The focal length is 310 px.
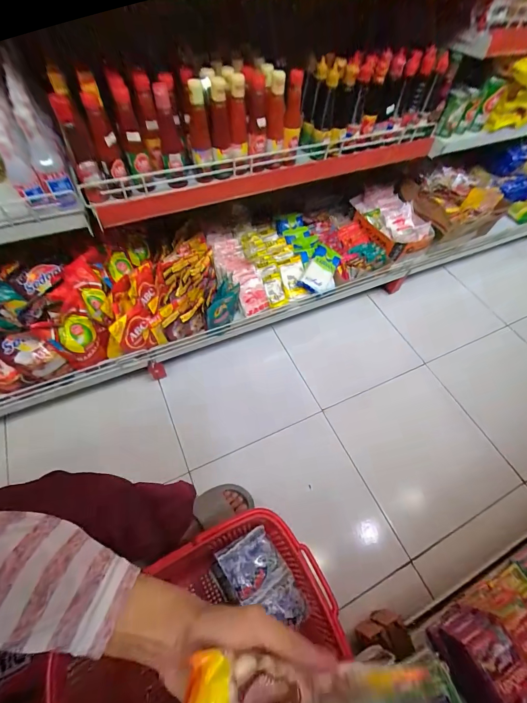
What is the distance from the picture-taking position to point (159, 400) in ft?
3.001

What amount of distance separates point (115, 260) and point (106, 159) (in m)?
0.255

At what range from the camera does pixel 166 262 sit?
0.846 meters

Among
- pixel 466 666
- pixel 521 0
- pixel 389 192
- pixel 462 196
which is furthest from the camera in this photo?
pixel 389 192

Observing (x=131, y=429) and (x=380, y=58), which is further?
(x=131, y=429)

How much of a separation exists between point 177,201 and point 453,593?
95.4 cm

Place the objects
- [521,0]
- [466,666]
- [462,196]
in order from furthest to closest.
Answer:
[462,196]
[521,0]
[466,666]

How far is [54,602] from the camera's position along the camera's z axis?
0.228 metres

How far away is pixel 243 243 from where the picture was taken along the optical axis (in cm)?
92.0

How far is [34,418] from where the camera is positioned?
820 mm

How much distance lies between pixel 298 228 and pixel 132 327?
62.8 cm

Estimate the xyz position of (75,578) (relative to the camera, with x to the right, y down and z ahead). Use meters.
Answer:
(-0.145, 0.175, 0.237)

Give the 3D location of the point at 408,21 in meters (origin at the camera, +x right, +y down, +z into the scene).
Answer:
(0.288, -0.657, 0.612)

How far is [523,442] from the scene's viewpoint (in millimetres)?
881

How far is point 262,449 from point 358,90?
896 millimetres

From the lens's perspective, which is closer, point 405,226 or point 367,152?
point 367,152

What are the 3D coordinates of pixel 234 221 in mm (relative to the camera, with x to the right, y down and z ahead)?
(-99, -446, 1060)

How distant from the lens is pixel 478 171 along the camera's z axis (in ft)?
3.408

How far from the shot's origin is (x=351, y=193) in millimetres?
1094

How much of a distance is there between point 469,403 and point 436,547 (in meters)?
0.444

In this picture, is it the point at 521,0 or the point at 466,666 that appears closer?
the point at 466,666

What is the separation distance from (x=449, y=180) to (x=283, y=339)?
2.449ft

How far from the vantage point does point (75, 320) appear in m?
0.661
